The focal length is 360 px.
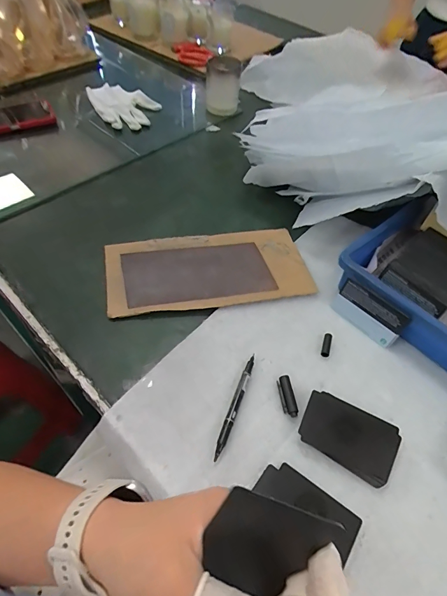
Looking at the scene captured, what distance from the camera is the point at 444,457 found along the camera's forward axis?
14.69 inches

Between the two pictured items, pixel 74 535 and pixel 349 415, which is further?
pixel 349 415

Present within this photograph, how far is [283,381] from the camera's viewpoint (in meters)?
0.402

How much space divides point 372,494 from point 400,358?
163 millimetres

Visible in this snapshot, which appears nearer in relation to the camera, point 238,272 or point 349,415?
point 349,415

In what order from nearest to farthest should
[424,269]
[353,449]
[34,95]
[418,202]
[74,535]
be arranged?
[74,535] → [353,449] → [424,269] → [418,202] → [34,95]

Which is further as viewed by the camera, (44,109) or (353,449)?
(44,109)

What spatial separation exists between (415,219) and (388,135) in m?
0.157

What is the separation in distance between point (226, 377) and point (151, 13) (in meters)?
1.100

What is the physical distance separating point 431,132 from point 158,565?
0.535 m

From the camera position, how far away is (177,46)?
35.89 inches

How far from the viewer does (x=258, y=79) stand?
0.894 meters

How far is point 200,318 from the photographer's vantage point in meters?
0.459

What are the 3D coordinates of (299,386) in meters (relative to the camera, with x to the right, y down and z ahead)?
(0.087, 0.101, 0.412)

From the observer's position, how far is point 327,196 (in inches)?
20.92

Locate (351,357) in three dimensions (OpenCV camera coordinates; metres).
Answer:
(0.154, 0.072, 0.436)

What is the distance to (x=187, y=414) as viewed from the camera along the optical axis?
38.8cm

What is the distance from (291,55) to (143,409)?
0.979 m

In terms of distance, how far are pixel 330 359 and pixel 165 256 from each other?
264 mm

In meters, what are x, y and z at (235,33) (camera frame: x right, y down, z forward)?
(0.033, -0.711, 0.968)

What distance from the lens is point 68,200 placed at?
57.6 cm

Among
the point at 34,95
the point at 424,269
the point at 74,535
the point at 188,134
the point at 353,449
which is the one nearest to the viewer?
the point at 74,535

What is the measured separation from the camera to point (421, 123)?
454 mm
